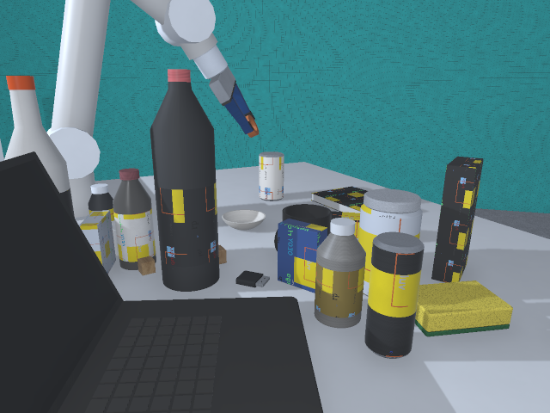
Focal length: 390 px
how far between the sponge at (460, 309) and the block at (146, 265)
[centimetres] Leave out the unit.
45.7
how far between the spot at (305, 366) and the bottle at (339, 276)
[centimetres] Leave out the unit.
11.5
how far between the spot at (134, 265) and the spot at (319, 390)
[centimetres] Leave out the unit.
38.2
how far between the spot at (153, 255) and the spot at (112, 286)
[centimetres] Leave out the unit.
14.6
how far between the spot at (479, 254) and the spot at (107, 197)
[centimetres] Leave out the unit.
69.9
